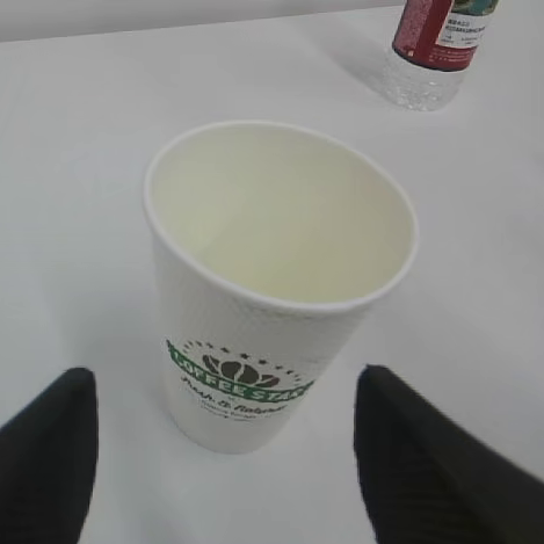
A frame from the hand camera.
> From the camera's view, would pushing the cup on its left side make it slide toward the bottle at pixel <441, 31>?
yes
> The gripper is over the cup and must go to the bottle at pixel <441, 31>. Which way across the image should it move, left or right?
right
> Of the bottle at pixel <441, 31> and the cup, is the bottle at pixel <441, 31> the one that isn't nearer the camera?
yes
